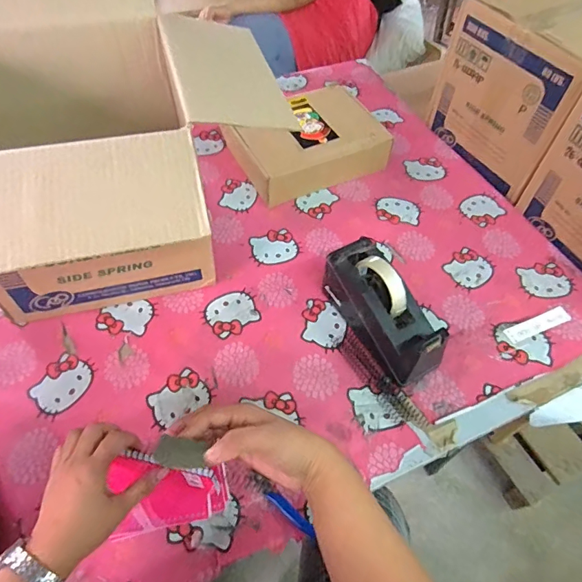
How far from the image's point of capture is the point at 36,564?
1.257 feet

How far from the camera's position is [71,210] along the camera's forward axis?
41.8 centimetres

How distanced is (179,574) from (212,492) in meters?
0.088

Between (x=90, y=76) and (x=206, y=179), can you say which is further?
(x=206, y=179)

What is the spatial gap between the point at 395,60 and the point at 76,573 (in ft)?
5.435

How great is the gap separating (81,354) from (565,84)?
0.834 metres

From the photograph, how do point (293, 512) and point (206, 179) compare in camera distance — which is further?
point (206, 179)

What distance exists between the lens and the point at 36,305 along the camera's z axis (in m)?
0.635

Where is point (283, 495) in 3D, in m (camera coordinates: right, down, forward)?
(-0.010, 0.249, 0.537)

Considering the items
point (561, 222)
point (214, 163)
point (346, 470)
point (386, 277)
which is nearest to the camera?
point (346, 470)

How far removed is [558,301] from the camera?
710mm

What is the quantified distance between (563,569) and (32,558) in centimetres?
125.9

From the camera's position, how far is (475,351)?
659 mm

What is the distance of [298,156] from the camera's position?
803 mm

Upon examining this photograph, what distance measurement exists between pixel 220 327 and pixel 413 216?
16.19 inches

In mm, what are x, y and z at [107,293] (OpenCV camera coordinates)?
(-274, 4, 659)

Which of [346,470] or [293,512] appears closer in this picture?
[346,470]

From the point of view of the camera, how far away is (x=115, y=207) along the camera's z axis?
42.5 centimetres

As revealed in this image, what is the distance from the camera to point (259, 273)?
73.2 centimetres

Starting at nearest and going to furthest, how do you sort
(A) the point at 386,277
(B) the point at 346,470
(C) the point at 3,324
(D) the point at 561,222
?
(B) the point at 346,470
(A) the point at 386,277
(C) the point at 3,324
(D) the point at 561,222

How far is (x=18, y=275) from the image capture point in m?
0.578

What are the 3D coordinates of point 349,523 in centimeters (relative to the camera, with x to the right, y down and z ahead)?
(5.2, 20.6, 39.2)

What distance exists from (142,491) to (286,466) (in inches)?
6.15
